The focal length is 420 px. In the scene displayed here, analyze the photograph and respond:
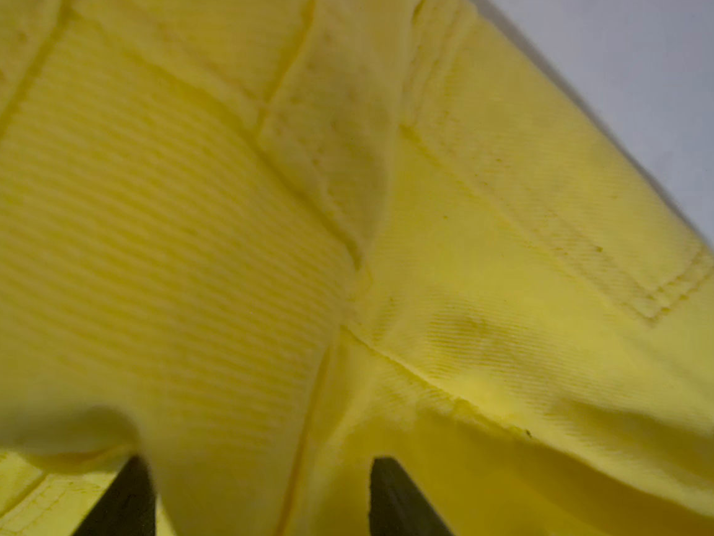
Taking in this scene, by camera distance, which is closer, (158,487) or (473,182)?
(158,487)

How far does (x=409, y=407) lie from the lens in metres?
0.17

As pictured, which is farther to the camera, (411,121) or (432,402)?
(432,402)

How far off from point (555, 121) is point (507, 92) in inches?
0.77

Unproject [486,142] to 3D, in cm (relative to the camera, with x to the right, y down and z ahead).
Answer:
(4.1, -3.9, 14.7)

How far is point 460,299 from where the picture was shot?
15.9 cm

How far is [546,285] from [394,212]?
61 mm

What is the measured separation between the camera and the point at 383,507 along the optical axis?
0.09 metres

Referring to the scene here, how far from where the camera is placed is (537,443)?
0.614ft

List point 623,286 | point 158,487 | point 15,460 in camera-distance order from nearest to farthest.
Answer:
point 158,487 < point 15,460 < point 623,286

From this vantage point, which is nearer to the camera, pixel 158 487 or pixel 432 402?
pixel 158 487

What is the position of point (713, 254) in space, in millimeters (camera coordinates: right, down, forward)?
(127, -6, 186)

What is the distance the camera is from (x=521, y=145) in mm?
152

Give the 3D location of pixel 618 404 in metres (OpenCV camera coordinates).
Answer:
(0.094, 0.047, 0.184)

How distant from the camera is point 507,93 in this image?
14.7 cm

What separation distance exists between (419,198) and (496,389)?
0.08 m

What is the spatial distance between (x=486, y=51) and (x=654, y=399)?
13.6 cm

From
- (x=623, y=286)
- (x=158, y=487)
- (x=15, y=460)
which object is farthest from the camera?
(x=623, y=286)

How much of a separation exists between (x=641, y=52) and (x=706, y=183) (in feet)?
0.17

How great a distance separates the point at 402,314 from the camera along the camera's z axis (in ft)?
0.51

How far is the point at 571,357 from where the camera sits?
6.82 inches

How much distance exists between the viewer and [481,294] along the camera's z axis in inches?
6.28

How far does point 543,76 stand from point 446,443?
12.9 cm
